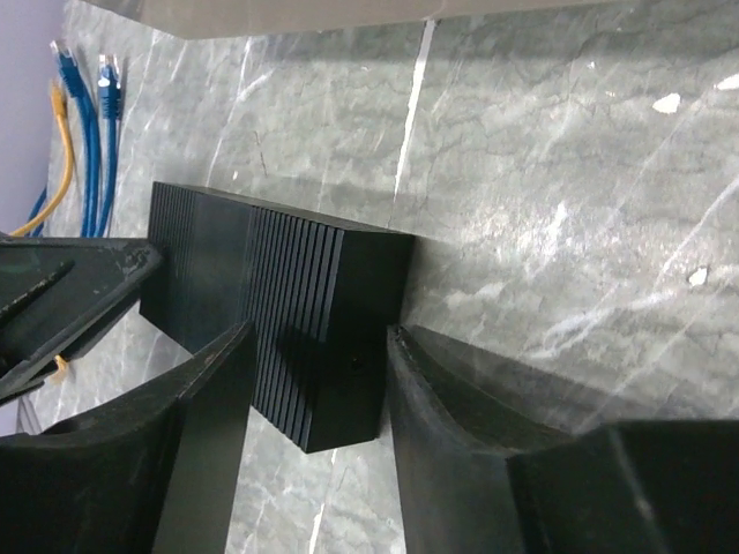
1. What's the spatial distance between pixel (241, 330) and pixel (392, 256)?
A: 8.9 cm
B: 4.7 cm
B
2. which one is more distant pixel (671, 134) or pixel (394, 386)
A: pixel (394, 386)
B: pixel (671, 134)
A
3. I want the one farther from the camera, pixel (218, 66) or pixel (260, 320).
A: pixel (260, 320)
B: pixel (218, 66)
B
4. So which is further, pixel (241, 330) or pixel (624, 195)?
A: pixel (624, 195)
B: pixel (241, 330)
B
